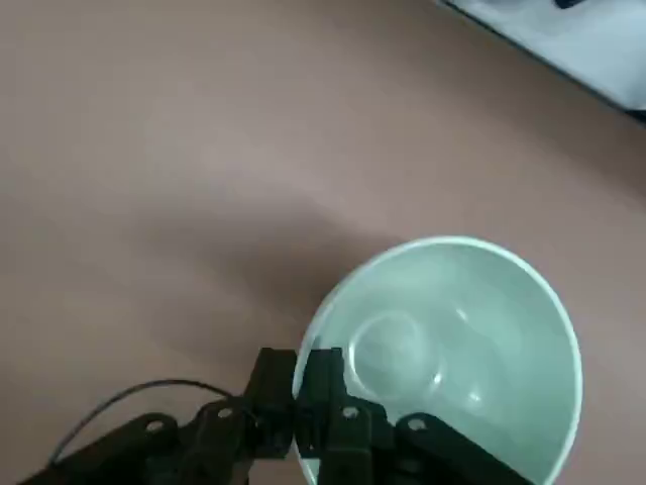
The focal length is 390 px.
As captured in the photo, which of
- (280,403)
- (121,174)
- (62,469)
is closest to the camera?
(62,469)

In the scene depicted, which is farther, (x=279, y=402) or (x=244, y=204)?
(x=244, y=204)

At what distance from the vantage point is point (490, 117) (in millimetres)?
247

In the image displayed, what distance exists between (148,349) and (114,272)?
52 millimetres

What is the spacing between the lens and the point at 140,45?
0.753ft

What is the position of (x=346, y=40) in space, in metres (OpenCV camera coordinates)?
(0.013, -0.126, 0.238)

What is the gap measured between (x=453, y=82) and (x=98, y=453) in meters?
0.25

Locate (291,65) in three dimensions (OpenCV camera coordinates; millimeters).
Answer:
(-21, -110, 237)

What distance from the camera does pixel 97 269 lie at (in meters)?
0.23

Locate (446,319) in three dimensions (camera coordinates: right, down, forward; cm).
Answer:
(5.7, 3.5, 18.5)

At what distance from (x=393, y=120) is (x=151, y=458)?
21.5cm

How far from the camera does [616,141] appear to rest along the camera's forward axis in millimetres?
254

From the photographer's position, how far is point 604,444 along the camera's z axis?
0.880 ft

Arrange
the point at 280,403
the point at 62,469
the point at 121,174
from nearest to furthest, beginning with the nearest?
the point at 62,469 < the point at 280,403 < the point at 121,174

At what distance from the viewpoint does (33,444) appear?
0.784 feet

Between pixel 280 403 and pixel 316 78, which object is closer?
pixel 280 403

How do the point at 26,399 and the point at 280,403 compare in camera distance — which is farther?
the point at 26,399

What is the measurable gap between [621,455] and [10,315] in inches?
16.15

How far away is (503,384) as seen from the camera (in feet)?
0.57

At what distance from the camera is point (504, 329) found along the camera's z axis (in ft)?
0.56

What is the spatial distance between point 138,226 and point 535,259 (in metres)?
0.25

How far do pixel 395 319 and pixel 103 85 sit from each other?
215mm

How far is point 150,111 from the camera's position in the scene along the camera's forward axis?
0.23 m
